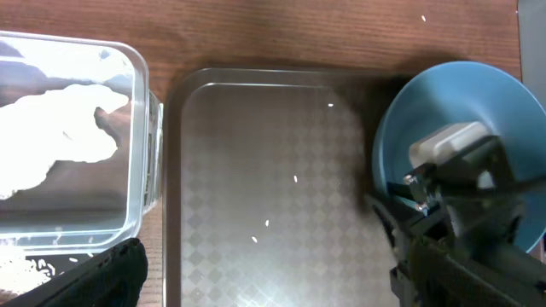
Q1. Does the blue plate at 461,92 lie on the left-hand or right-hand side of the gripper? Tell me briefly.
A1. Right!

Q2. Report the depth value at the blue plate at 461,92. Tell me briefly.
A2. 300 mm.

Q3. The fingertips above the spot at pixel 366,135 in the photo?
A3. No.

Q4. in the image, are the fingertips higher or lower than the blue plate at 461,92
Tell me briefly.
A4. The fingertips are lower in the image.

